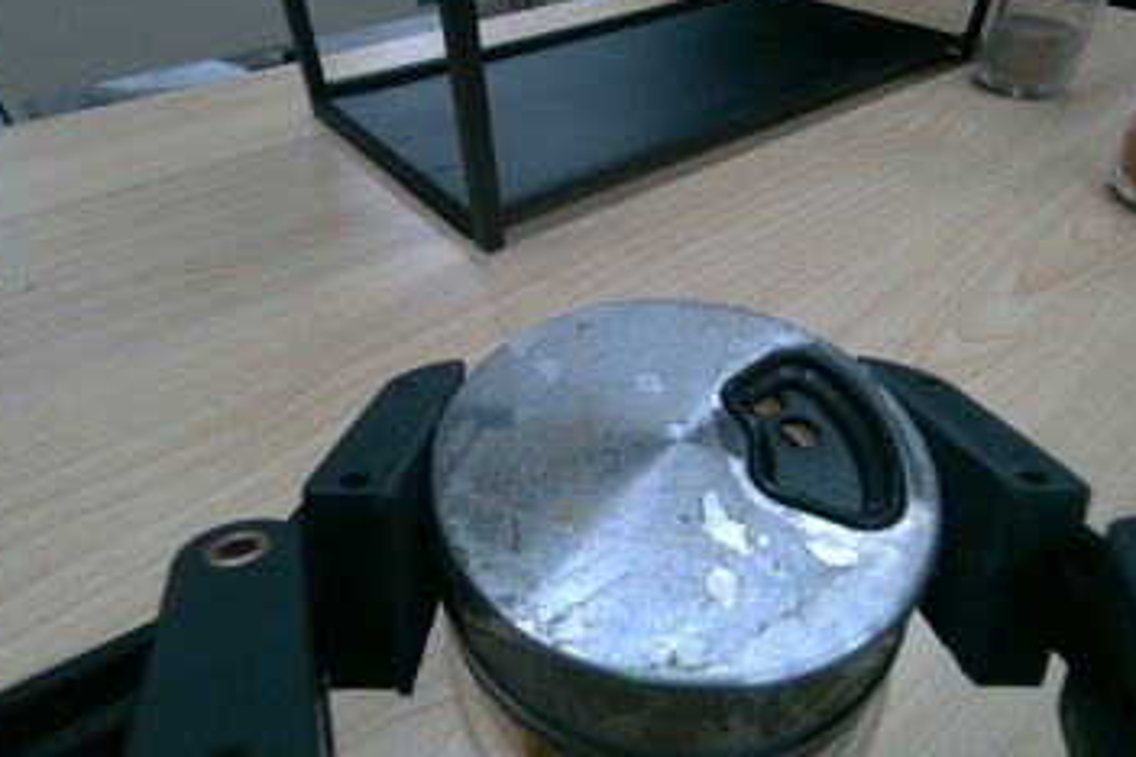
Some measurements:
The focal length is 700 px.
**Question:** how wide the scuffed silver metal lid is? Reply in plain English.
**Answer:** My estimate is 0.053 metres.

